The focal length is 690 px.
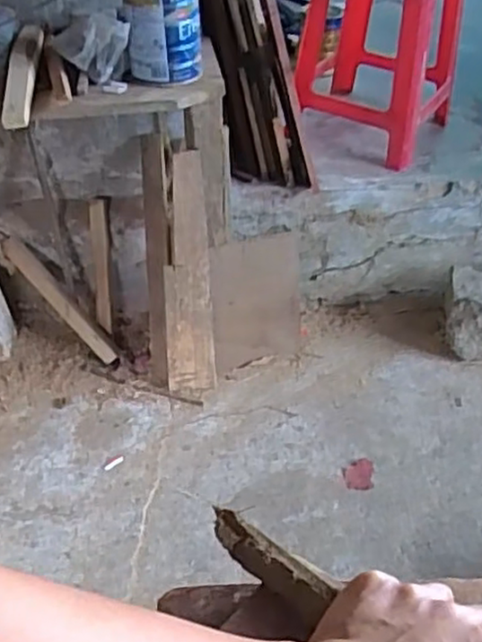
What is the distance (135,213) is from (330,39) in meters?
0.815

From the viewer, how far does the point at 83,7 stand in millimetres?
1372

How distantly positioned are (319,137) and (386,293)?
451 millimetres

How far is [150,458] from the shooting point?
1.537 metres

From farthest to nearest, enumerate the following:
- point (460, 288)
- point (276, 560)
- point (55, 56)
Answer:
point (460, 288) → point (55, 56) → point (276, 560)

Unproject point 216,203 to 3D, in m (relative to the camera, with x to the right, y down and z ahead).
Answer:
(-0.052, -0.252, 1.511)

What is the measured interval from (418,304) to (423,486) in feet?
1.862

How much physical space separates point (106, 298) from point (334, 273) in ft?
1.974

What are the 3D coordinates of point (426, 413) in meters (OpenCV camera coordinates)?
(0.439, 0.220, 1.617)

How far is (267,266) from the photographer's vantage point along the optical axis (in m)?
1.675

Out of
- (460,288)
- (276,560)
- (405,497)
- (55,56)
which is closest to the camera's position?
(276,560)

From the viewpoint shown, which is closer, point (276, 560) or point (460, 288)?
point (276, 560)

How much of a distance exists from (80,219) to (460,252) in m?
0.974

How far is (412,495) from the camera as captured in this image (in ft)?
4.789

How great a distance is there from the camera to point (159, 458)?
153.5 centimetres

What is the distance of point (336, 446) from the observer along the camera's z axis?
61.33 inches

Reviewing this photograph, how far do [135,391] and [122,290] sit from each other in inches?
11.94

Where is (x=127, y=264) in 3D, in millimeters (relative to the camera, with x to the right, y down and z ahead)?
(-292, -142, 1791)

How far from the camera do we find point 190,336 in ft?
5.261

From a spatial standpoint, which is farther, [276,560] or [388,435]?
[388,435]

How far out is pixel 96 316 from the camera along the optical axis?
182.9cm

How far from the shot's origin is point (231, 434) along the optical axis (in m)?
1.578
